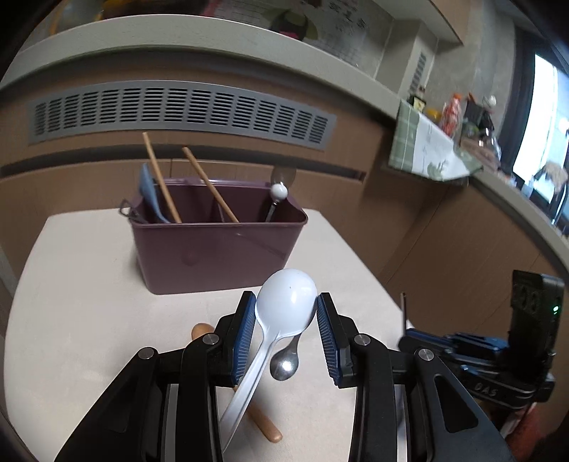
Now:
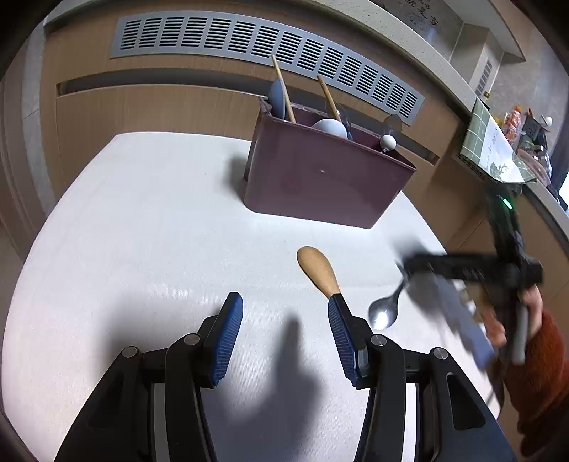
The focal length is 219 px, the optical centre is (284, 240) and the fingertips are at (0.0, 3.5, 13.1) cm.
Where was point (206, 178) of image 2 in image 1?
[114, 265]
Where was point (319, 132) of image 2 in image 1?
[186, 225]
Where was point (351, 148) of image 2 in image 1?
[223, 229]
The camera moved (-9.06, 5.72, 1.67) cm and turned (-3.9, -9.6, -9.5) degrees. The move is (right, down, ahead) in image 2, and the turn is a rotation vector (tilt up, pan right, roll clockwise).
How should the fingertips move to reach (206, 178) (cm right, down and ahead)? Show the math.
In image 1: (114, 265)
Lens distortion: too large to triangulate
Depth by eye ≈ 25.0 cm
Right of the camera ≈ -9.7 cm
Down from the camera ≈ -7.6 cm
Offset = (right, down, depth) − fingertips = (-9.7, -7.6, 25.0) − (0.0, 3.5, 13.1) = (-9.7, -11.1, 11.9) cm
Between the fingers? no
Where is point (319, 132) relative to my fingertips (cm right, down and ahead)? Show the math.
In image 1: (186, 225)
Lens distortion: too large to triangulate
Depth by eye ≈ 17.1 cm
Right of the camera ≈ 3.0 cm
Down from the camera ≈ -9.3 cm
Offset = (right, down, depth) − fingertips = (3.0, -9.3, 17.1) − (0.0, 3.5, 13.1) = (3.0, -12.8, 4.0) cm
Between the fingers? no
